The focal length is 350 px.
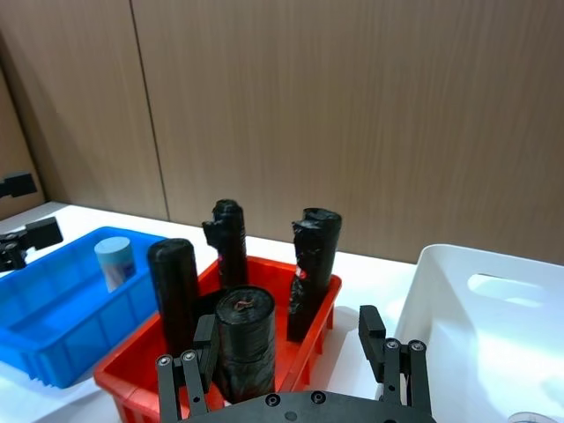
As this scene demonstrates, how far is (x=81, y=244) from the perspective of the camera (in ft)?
1.81

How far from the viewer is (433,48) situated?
46.4cm

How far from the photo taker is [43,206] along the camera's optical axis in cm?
86.1

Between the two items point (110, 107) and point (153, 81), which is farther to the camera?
point (110, 107)

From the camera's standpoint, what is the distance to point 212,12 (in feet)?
1.82

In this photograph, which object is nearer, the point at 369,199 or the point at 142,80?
the point at 369,199

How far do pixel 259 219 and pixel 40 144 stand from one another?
1.897 ft

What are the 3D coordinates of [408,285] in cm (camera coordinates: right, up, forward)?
(20.1, -11.5, 54.4)

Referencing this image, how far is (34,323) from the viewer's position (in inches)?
18.68

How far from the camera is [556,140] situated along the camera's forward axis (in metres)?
0.45

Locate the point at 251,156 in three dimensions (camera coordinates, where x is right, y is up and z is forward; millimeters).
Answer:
(-52, 101, 632)

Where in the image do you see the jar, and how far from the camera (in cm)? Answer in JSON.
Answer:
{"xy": [115, 261], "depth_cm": 49.4}

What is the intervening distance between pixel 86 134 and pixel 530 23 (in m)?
0.80

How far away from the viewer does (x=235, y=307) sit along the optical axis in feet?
0.83

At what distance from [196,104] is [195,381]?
58.2 cm

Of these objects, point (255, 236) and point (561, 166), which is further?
point (255, 236)

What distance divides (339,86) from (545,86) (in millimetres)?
265

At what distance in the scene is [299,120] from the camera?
22.55 inches
